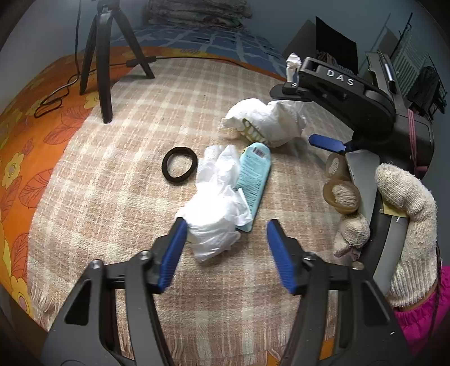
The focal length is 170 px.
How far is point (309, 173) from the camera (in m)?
0.226
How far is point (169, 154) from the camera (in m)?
0.171
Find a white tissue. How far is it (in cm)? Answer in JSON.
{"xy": [213, 214], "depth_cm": 12.3}
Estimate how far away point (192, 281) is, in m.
0.121
